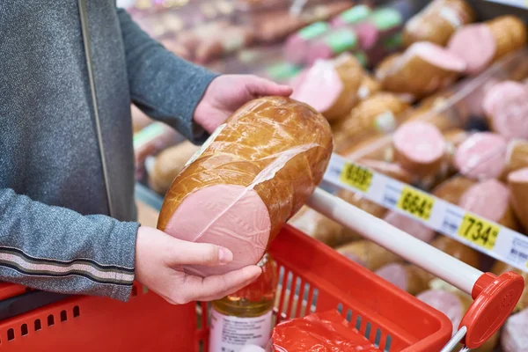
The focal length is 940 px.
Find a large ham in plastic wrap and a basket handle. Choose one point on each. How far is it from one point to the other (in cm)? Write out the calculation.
Large ham in plastic wrap: at (249, 179), depth ≈ 111.5 cm
Basket handle: at (437, 265), depth ≈ 115.0 cm
Gap in the image plane ≈ 25.3 cm
Depth gap = 115.0 − 111.5 = 3.5 cm
Total distance = √(gap in the image plane² + depth gap²) = √(25.3² + 3.5²) = 25.5 cm
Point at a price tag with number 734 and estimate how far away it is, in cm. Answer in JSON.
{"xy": [479, 231], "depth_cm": 140.8}
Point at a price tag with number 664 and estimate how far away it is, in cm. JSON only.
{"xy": [415, 203], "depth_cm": 148.9}
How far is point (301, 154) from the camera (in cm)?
117.1
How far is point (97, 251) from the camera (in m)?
1.102
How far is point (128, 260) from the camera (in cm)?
110.0
